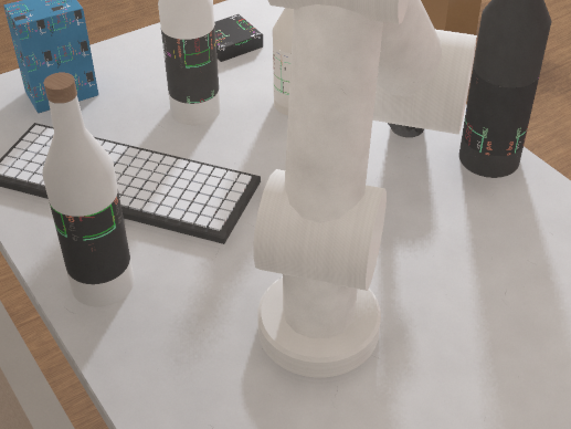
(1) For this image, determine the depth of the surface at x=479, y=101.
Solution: 116.5 cm
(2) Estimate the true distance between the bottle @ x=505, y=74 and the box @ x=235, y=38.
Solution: 50.8 cm
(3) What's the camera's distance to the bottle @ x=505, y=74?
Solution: 111.7 cm
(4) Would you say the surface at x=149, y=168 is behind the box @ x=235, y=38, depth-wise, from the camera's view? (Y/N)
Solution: N
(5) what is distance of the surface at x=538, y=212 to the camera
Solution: 118.3 cm
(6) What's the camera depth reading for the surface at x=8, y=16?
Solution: 127.9 cm
